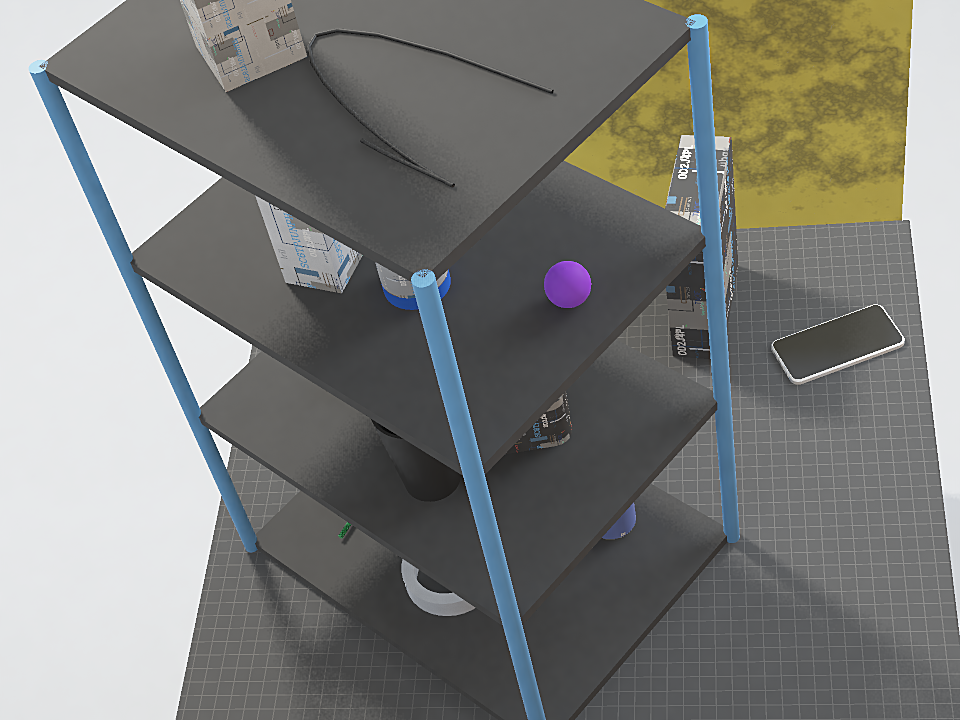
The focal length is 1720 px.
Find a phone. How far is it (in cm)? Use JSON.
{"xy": [837, 344], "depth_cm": 198.8}
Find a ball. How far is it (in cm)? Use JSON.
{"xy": [567, 284], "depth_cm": 143.1}
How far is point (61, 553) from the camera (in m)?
3.000
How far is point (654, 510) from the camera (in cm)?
187.3
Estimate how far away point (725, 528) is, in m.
1.830
